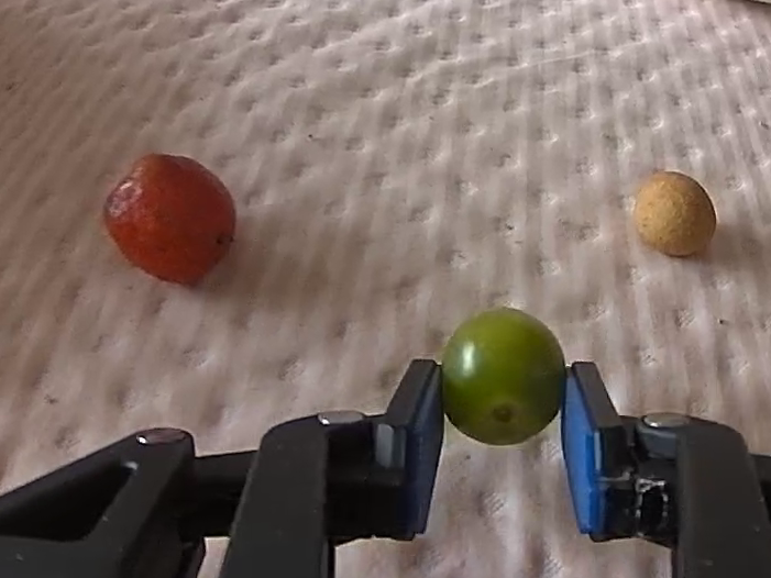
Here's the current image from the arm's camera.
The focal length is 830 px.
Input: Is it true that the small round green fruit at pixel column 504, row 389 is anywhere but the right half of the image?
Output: no
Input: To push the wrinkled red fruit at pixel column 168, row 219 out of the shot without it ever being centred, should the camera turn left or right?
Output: right
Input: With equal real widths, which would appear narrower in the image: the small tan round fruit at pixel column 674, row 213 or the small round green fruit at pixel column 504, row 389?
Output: the small tan round fruit
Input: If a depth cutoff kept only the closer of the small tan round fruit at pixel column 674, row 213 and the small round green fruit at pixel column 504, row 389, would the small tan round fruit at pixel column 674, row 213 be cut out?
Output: yes
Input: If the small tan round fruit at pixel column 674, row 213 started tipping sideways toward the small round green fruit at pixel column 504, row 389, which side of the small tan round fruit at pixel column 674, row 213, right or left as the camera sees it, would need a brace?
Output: left
